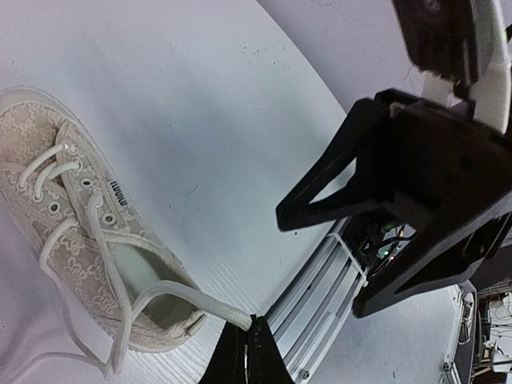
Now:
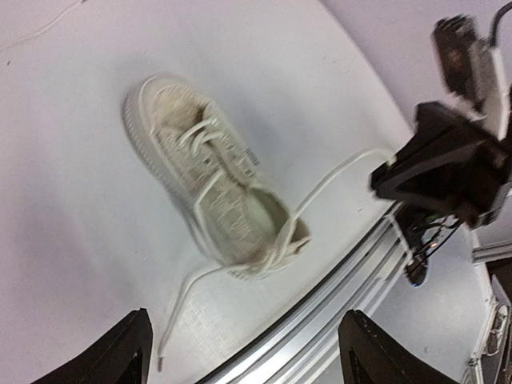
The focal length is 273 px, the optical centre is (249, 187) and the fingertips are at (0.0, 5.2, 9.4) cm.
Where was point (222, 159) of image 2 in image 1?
[71, 203]
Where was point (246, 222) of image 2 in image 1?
[110, 294]
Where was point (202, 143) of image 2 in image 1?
[50, 181]
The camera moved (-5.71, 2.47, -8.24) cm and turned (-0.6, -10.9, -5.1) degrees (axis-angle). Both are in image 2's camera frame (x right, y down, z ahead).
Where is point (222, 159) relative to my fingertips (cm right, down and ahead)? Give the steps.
Match in image 1: (71, 203)
Lens distortion: too large to triangulate
Depth: about 24.6 cm
Right of the camera = (x - centre x) * depth / focal length = (222 - 249) * 24.6 / 273 = -2.4 cm
Down from the camera = (y - centre y) * depth / focal length = (159 - 187) * 24.6 / 273 = -2.5 cm
From the fingertips = (right, down, depth) - fingertips = (-2.4, -2.5, 24.6) - (0.0, 5.2, 9.4) = (-2.4, -7.7, 15.2) cm
Between the fingers? no
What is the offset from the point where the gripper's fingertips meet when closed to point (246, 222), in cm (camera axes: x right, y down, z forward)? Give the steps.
Match in image 1: (110, 294)
Lens distortion: too large to triangulate
Depth: about 23.3 cm
Right of the camera = (x - centre x) * depth / focal length = (246 - 249) * 23.3 / 273 = -0.3 cm
Down from the camera = (y - centre y) * depth / focal length = (222 - 187) * 23.3 / 273 = 3.0 cm
From the fingertips = (right, down, depth) - fingertips = (-0.3, 3.0, 23.3) - (0.0, 5.2, 9.4) = (-0.3, -2.2, 13.9) cm
Between the fingers? no
